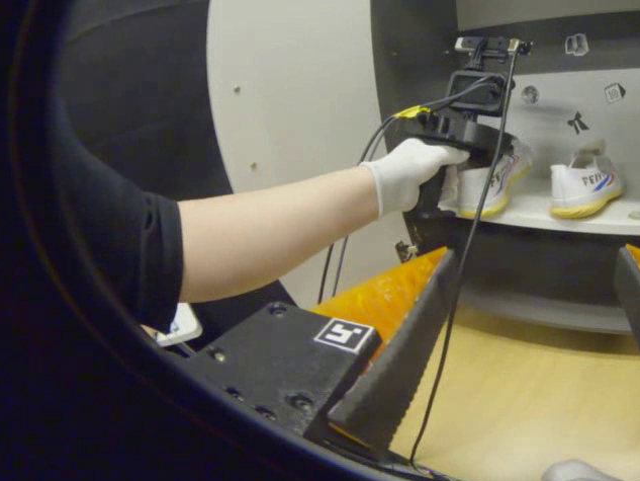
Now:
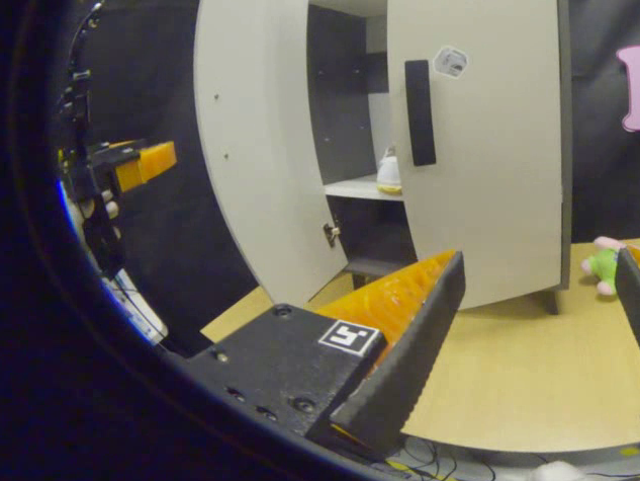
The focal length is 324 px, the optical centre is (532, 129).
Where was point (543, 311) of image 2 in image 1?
out of view
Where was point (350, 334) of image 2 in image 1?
on the gripper
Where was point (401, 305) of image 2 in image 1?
on the gripper
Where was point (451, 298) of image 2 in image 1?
on the gripper
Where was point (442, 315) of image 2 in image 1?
on the gripper
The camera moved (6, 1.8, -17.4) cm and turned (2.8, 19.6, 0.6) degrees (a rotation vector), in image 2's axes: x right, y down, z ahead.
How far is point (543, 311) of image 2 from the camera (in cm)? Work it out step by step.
Match in image 1: out of view, so can't triangulate
Estimated depth ≈ 59.8 cm
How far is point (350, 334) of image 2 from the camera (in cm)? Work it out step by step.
Match in image 1: it moves with the camera, so can't triangulate
Estimated depth ≈ 6.3 cm
